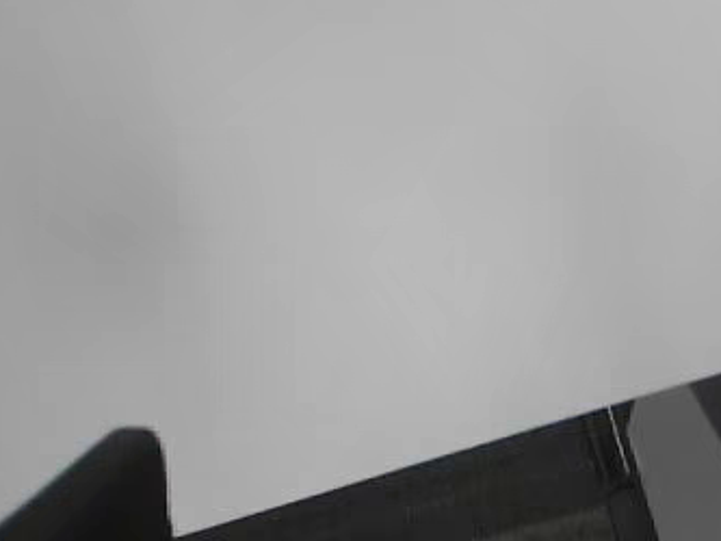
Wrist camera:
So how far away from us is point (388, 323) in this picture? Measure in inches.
9.9 inches
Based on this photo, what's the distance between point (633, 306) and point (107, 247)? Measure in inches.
4.8 inches
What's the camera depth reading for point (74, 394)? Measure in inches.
10.4 inches
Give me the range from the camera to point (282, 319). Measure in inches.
10.0 inches
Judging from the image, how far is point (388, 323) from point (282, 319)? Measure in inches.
1.0 inches
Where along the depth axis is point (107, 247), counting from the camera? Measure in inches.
10.0 inches
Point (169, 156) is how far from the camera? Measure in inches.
9.8 inches
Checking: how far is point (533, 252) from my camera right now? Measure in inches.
9.6 inches
